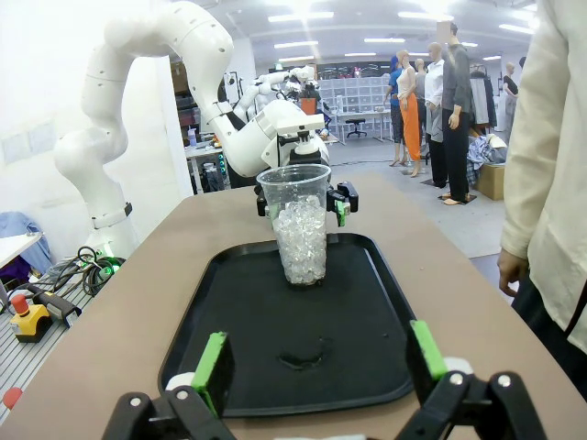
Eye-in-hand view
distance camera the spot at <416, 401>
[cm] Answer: About 23.1 centimeters.
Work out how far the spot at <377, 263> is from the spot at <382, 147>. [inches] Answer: About 204.3 inches.
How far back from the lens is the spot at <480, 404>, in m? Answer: About 0.080 meters.
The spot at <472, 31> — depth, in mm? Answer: About 4605 millimeters.
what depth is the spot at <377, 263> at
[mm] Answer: About 435 millimeters.
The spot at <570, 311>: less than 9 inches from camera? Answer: No.
